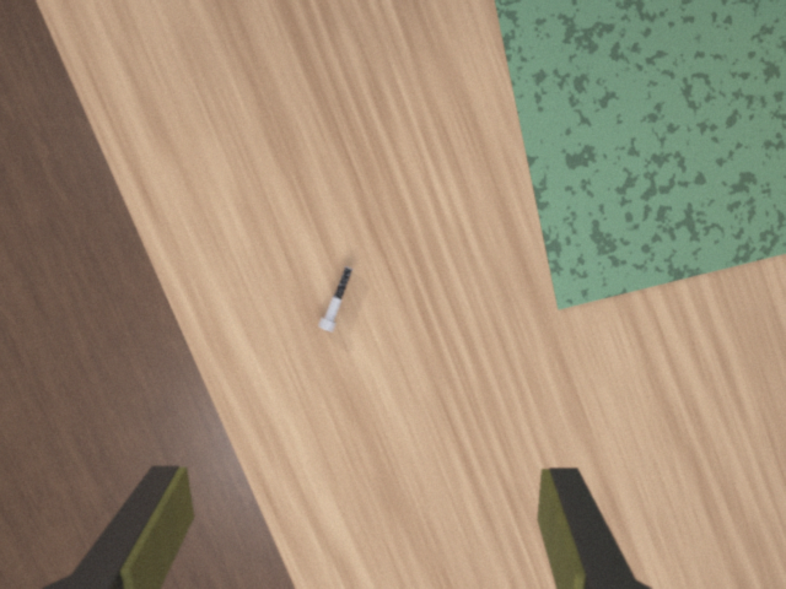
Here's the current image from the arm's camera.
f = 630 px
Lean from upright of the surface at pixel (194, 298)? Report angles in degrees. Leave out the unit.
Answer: 90
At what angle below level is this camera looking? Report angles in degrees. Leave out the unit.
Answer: 82
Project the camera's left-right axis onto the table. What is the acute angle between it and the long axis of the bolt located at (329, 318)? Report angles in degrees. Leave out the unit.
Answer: 69
